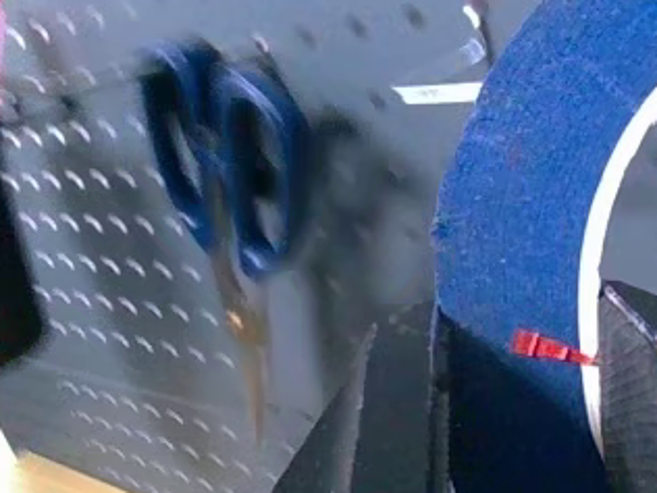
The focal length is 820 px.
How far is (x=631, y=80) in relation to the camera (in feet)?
0.32

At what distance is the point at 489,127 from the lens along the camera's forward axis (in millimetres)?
103

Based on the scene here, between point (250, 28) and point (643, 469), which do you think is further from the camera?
point (250, 28)

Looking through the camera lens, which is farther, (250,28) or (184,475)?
(184,475)

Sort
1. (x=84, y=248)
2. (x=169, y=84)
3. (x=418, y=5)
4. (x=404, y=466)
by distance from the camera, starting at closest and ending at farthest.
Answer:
1. (x=404, y=466)
2. (x=418, y=5)
3. (x=169, y=84)
4. (x=84, y=248)

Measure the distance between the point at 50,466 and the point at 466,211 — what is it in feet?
2.14

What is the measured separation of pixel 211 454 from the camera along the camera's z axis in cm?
49.0

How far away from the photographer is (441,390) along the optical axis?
79 mm

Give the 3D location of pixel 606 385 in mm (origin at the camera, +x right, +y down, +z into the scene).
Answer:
(31, 16, 90)

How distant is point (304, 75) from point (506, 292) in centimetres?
21.5

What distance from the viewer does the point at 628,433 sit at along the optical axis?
80 millimetres

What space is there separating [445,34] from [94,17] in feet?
0.61

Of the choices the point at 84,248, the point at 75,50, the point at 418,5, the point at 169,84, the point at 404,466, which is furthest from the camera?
the point at 84,248

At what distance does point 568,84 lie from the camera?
0.330 ft

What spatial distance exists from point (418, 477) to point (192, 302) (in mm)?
369

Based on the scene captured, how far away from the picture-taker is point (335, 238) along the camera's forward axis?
324mm

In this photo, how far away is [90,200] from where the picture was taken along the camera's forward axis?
0.45m

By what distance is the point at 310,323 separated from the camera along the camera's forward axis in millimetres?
359

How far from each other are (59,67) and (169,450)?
0.25 metres

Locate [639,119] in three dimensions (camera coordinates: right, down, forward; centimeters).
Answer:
(3.9, -1.6, 9.9)

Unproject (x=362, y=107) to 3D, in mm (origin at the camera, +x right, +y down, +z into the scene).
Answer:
(13, -48, 289)

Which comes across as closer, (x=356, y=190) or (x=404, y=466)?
(x=404, y=466)

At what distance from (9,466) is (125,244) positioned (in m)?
0.35
